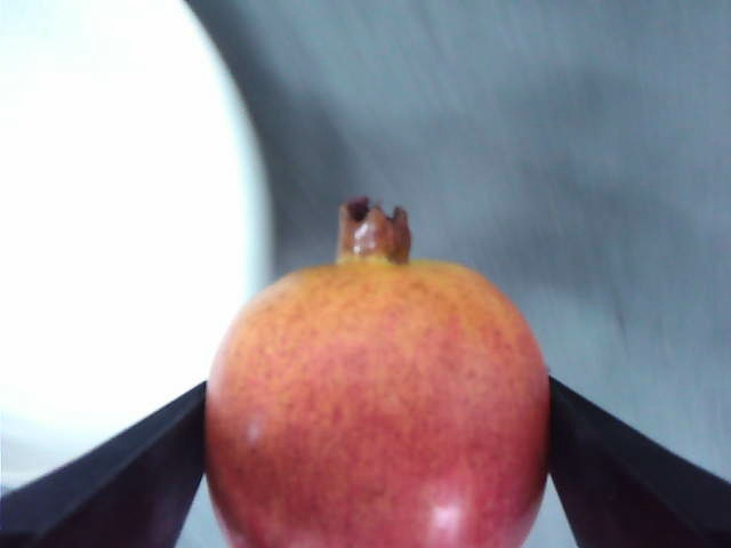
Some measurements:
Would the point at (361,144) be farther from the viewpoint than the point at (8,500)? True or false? True
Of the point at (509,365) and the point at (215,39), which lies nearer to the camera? The point at (509,365)
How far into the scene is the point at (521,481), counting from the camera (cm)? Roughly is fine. 9 cm
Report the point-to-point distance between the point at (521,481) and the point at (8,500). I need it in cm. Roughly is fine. 8 cm
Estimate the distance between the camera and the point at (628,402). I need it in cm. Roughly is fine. 18 cm
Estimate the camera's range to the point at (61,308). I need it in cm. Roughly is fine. 20 cm
